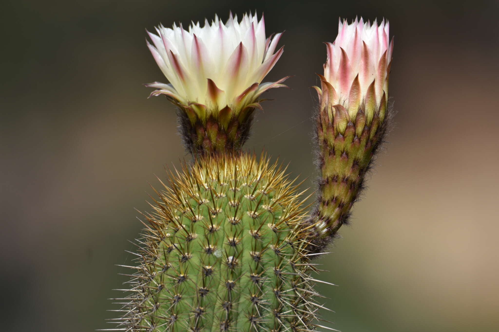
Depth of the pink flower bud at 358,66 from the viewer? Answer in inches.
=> 11.6 in
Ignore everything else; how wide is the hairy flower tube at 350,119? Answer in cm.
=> 3.1 cm
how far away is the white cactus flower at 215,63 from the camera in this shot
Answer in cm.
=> 29.3 cm
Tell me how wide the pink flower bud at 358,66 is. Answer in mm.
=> 29 mm
